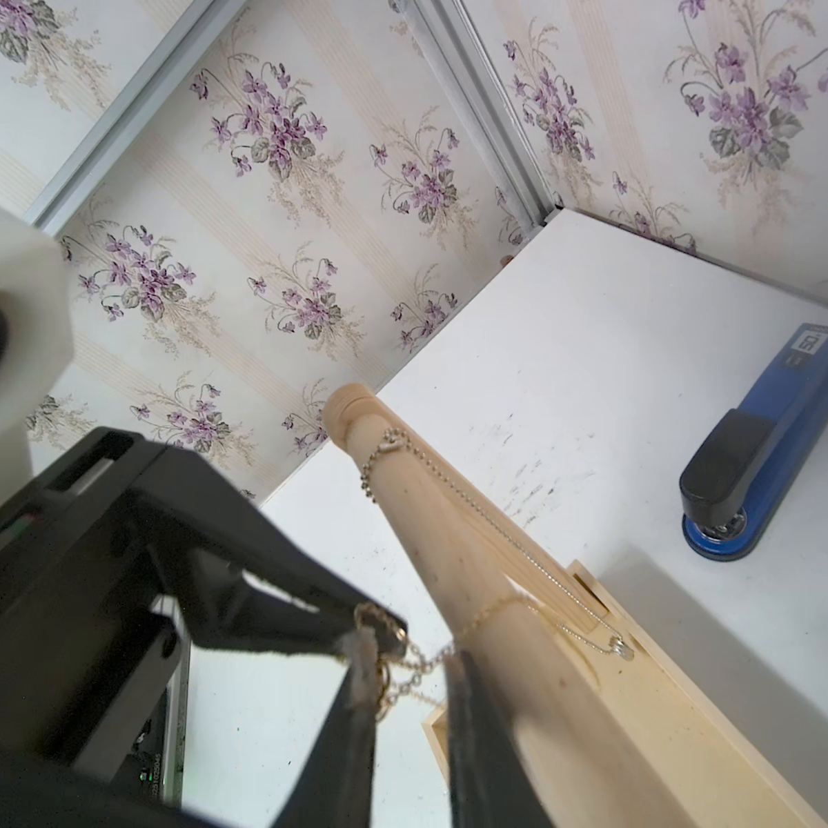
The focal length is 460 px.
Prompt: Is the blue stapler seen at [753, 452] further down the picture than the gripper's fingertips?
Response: No.

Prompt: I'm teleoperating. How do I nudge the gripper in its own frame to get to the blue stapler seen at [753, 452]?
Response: Right: 0.198 m, down: 0.050 m and forward: 0.165 m.

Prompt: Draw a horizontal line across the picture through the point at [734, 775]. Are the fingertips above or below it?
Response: Above.

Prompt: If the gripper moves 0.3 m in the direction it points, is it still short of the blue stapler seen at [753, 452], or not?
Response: No.

